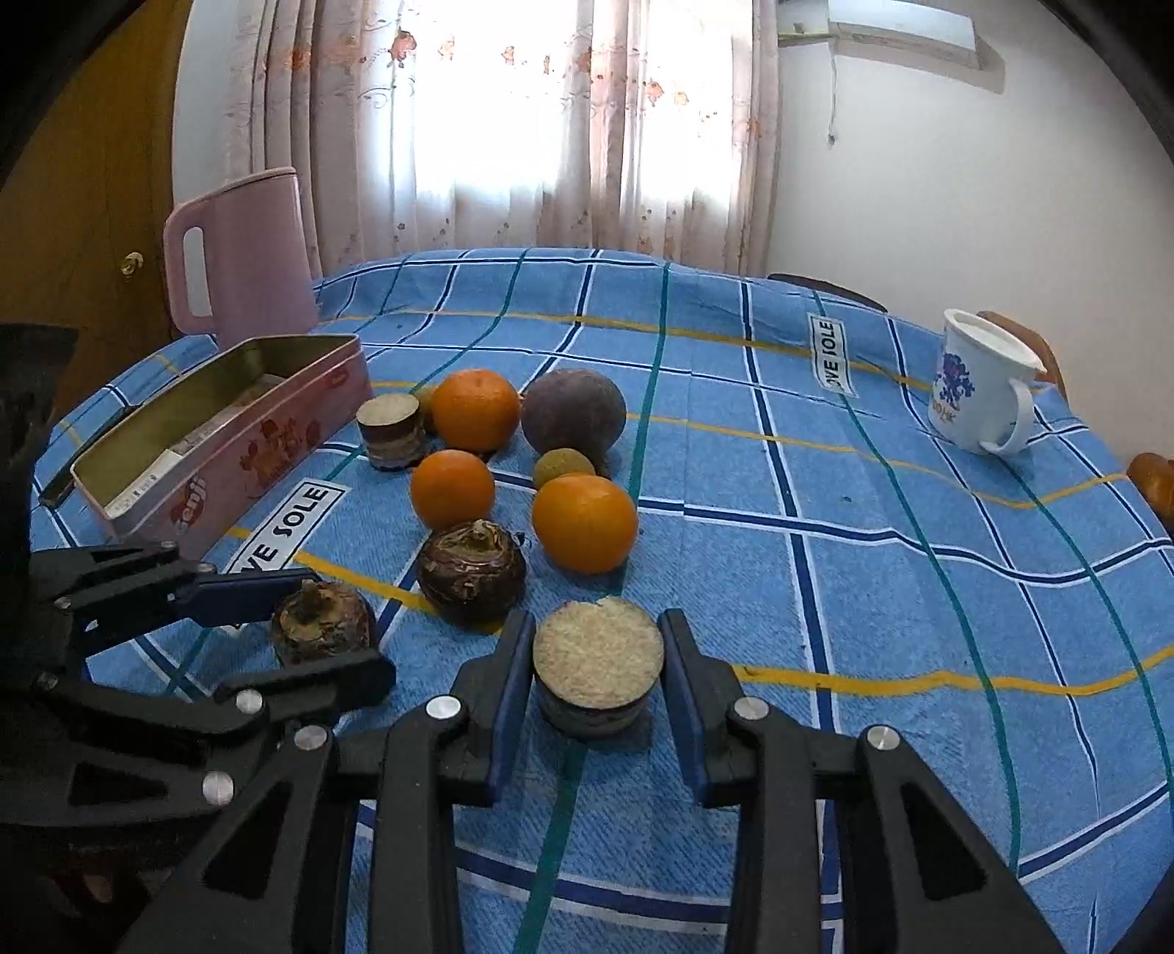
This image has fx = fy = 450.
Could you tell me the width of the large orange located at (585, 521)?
That'd be about 39 millimetres.

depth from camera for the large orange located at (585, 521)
Looks like 157 millimetres.

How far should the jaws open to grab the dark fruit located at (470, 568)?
My estimate is 37 millimetres.

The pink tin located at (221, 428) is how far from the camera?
Maybe 166 millimetres.

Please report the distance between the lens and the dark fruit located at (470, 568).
It's 144 millimetres away.

